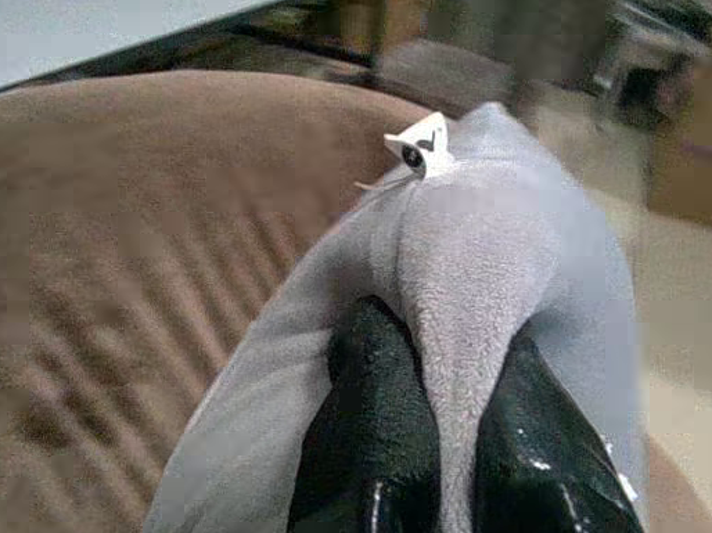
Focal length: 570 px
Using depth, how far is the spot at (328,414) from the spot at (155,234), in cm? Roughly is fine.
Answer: 42 cm
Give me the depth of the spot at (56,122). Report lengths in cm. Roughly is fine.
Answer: 43 cm
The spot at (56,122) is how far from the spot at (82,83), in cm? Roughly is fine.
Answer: 6 cm
